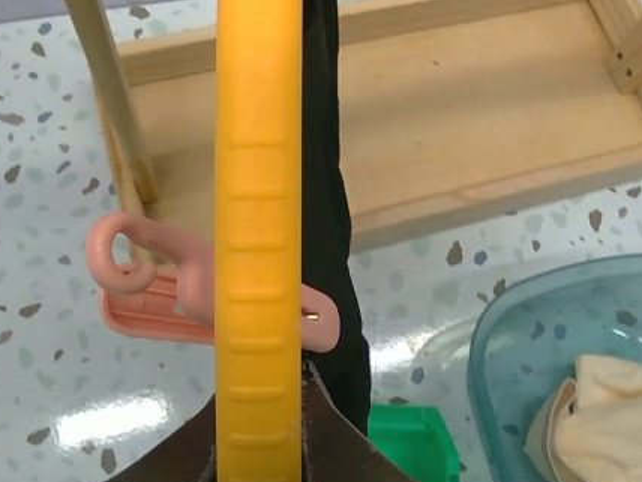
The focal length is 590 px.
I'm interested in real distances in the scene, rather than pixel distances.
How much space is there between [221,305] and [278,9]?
0.130ft

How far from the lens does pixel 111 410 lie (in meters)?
0.48

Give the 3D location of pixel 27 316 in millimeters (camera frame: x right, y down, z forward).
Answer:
(-255, 65, 498)

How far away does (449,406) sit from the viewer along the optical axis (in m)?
0.51

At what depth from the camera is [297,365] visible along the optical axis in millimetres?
76

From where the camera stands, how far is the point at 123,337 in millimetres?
501

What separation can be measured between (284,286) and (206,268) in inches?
1.91

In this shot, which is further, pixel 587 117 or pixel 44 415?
pixel 587 117

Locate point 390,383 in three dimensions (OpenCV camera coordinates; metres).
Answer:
(0.062, 0.127, 0.515)

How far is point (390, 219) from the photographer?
1.682 feet

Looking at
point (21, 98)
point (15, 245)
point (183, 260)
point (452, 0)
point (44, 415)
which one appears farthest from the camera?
point (452, 0)

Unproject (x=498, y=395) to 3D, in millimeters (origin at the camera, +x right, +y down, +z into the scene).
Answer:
(160, 139, 522)

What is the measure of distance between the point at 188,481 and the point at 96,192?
51.3 centimetres

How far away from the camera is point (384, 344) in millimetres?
526

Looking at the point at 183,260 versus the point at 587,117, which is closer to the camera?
the point at 183,260

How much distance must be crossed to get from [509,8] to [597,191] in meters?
0.23

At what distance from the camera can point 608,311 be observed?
0.56 meters

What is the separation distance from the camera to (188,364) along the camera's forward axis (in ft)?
1.64

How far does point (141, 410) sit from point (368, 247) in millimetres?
246

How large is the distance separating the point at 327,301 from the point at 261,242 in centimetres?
6.9

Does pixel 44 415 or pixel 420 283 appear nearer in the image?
pixel 44 415

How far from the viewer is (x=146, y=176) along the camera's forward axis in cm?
49.5

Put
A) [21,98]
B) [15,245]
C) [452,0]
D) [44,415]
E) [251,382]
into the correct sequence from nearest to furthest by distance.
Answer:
[251,382] < [44,415] < [15,245] < [21,98] < [452,0]
